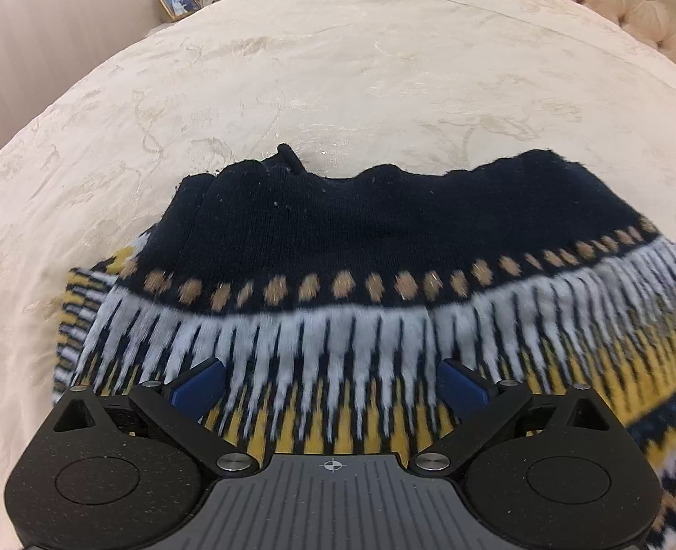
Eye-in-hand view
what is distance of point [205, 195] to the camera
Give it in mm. approx. 171 millimetres
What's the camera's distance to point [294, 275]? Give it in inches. approx. 6.0 inches
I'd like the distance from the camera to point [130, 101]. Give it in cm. approx. 28.5 centimetres
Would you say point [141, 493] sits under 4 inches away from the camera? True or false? true
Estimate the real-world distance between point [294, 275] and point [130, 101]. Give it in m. approx. 0.317 metres
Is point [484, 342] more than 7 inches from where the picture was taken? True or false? false
